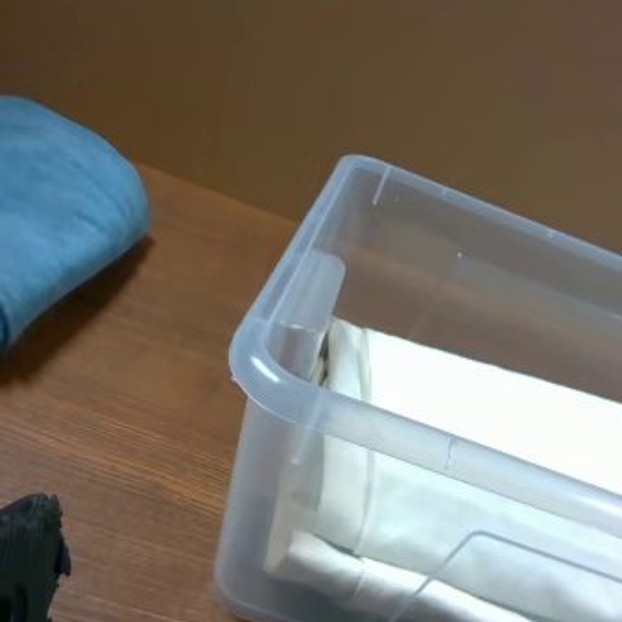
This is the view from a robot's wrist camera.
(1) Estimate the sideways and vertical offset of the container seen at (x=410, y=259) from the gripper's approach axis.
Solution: right 1.4 inches; down 3.3 inches
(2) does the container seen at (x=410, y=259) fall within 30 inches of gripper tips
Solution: yes
